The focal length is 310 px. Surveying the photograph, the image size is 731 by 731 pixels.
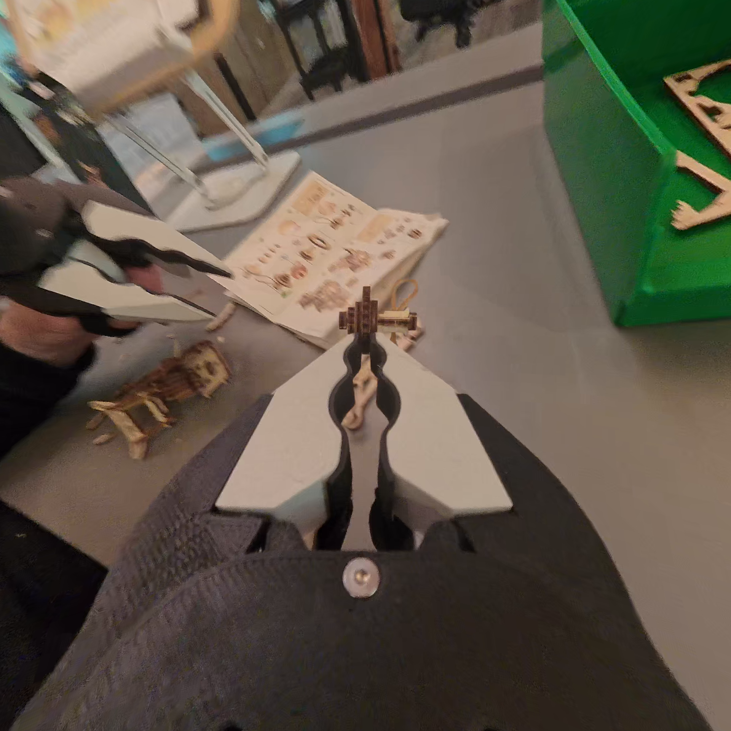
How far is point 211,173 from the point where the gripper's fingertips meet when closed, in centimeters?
64.2

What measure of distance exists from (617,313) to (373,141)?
1.305 feet

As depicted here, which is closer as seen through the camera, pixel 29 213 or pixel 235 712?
pixel 235 712

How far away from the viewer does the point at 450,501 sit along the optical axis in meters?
0.065

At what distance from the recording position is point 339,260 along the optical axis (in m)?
0.296

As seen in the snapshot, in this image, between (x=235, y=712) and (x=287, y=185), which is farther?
(x=287, y=185)

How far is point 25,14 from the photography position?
0.375 metres

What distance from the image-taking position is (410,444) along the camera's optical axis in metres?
0.078

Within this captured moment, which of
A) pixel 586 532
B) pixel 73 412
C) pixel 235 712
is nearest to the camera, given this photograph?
pixel 235 712

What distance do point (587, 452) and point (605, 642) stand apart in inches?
5.36

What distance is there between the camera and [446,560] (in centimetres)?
5.2

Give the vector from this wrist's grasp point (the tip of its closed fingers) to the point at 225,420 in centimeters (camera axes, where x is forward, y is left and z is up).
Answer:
(9.6, 11.4, -6.0)

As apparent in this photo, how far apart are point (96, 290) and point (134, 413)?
13.7 cm

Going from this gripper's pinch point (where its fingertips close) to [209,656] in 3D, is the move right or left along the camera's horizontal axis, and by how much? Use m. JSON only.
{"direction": "left", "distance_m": 0.022}

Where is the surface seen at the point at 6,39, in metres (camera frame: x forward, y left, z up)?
(3.404, 3.982, 3.623)

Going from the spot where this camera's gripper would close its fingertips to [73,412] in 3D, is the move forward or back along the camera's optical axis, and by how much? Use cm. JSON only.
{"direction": "forward", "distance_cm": 17.5}

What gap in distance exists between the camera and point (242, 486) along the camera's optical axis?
0.068 metres

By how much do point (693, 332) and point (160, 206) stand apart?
0.770 meters

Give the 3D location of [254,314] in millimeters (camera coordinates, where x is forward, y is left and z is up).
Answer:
(310, 112, 52)

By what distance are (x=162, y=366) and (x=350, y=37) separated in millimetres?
2123

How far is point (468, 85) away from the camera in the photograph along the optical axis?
41.1 cm

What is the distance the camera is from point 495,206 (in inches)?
10.68

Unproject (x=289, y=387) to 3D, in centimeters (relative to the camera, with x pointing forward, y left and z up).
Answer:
(9.7, 2.4, -0.7)

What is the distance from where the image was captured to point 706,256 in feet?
0.594

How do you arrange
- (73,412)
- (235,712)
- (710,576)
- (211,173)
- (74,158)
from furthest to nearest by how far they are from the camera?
1. (211,173)
2. (74,158)
3. (73,412)
4. (710,576)
5. (235,712)

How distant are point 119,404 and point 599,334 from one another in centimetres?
34.3

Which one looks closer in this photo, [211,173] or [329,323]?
[329,323]
